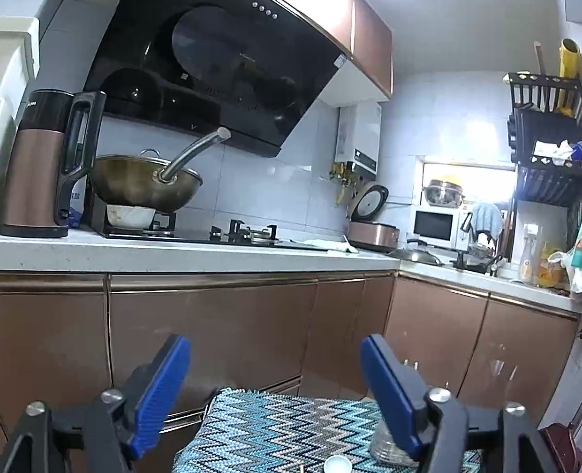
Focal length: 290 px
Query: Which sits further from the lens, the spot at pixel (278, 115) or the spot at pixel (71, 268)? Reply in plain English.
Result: The spot at pixel (278, 115) is deeper.
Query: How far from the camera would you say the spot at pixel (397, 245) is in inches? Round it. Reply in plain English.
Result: Approximately 69 inches.
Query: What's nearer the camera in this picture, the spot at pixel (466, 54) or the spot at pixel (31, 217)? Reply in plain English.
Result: The spot at pixel (31, 217), it seems.
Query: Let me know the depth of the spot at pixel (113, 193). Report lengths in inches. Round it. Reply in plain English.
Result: Roughly 23 inches.
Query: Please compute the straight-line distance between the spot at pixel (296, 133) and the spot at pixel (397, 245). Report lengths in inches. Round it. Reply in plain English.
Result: Best guess: 36 inches.
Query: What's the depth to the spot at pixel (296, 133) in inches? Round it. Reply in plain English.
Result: I'd say 58 inches.
